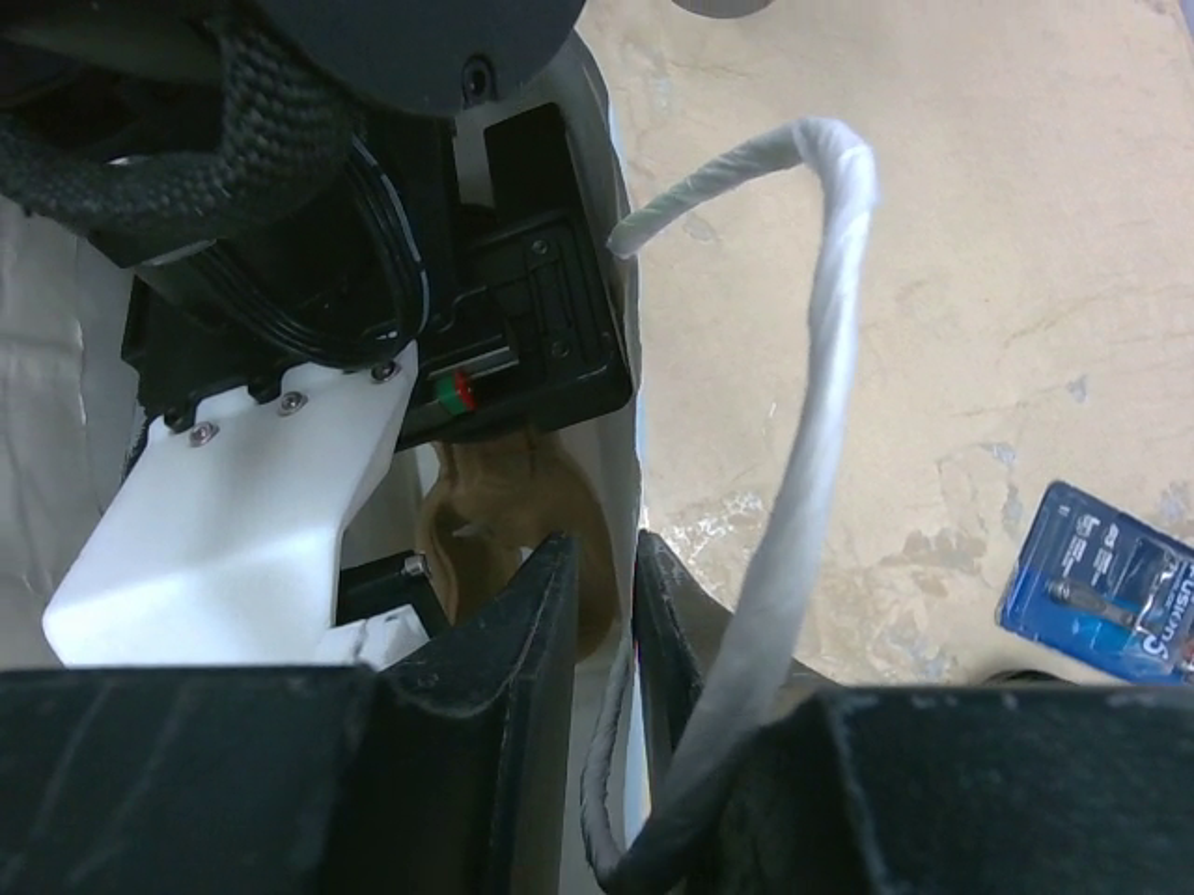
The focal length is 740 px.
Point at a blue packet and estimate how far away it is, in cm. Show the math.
Location: (1101, 588)
Opposite edges: (1087, 662), (1144, 526)
Apparent span = √((1144 − 1087)² + (662 − 526)²) = 147 px
Real span ≈ 10.0 cm
Distance = focal length × real span ÷ apparent span = 740 × 10.0 ÷ 147 = 50.3 cm
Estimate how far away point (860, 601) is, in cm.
45.6
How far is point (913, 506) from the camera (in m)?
0.460
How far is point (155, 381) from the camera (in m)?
0.155
